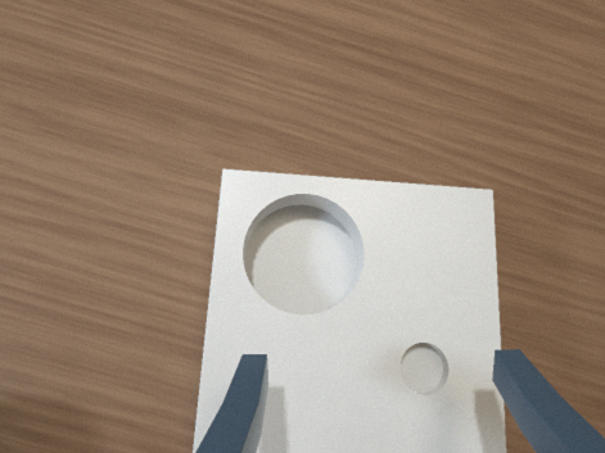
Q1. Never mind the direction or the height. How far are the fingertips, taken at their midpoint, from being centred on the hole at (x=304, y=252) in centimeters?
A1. 4.9 cm.

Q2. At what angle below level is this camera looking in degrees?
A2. 78°.

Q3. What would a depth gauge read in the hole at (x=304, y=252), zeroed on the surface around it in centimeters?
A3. 2.0 cm.

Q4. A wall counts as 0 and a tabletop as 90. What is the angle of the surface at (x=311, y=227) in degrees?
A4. 90°.

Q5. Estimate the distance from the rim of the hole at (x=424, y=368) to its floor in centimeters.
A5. 0.7 cm.

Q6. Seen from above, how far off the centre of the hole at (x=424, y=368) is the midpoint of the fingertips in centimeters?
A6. 2.7 cm.

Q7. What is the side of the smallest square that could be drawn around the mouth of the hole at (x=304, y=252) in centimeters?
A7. 5.2 cm.

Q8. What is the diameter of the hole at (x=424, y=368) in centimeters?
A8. 2.0 cm.

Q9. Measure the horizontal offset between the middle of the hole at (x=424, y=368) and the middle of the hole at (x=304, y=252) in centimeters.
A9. 6.9 cm.

